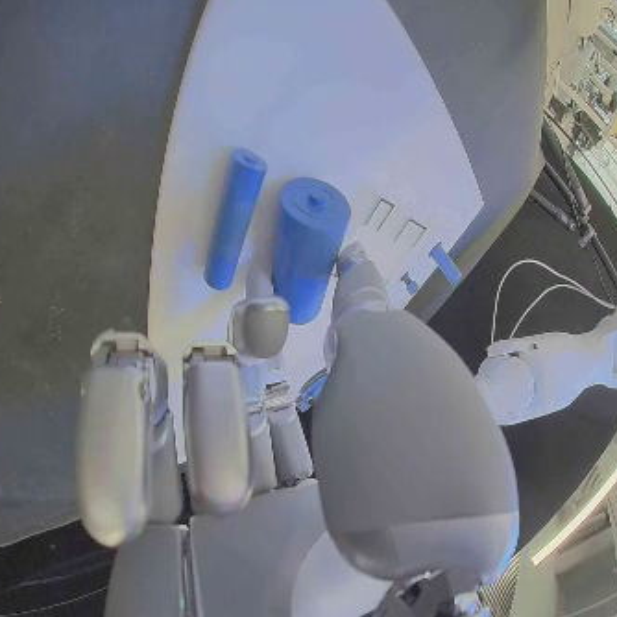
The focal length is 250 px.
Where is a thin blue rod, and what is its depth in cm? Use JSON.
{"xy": [233, 218], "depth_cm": 8.9}
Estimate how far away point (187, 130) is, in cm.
6.7
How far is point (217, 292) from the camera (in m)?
0.13
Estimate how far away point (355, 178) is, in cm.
13.2
